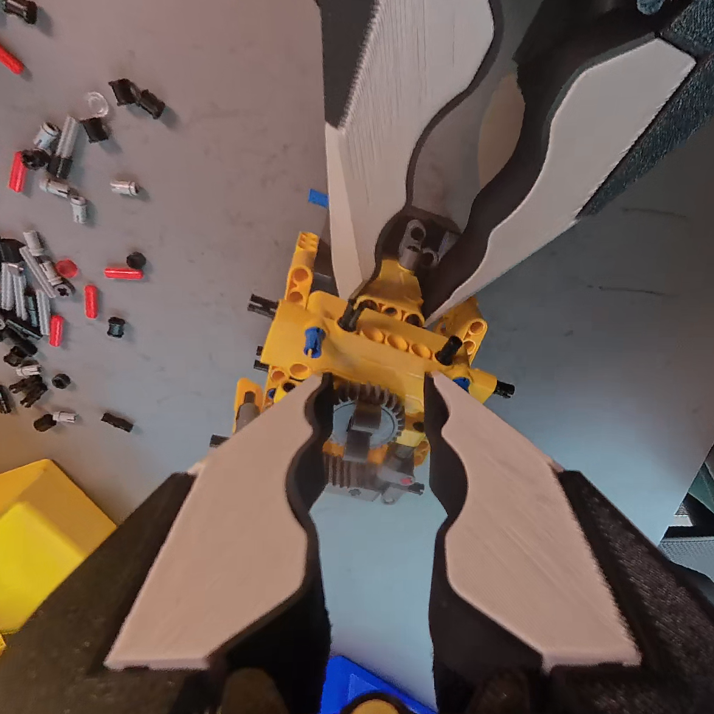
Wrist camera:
**Tell me the distance from the viewpoint to pixel (97, 20). In millimetres, please. Digits only.**
204

**Pixel (391, 668): more than 300 mm from the lens or not?**
yes

**How far back from the lens is pixel (64, 609), in millimetres? Digits only.**
67

